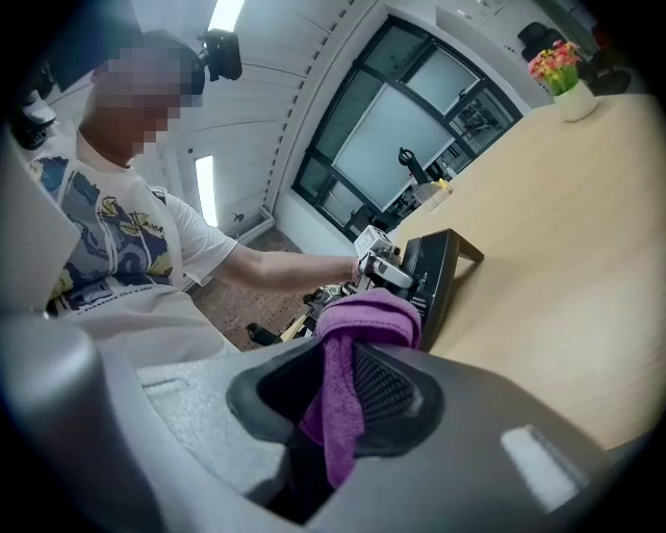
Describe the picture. A fisheye view shows a gripper holding a purple cloth beside a light wooden table, with a person in a printed white T-shirt reaching toward a black object on the table.
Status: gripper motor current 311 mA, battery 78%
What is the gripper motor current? The gripper motor current is 311 mA.
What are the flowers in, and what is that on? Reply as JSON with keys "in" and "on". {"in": "white vase", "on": "wooden table"}
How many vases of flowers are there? There is one vase of flowers.
what depth is the point at (431, 273) at 0.23 metres
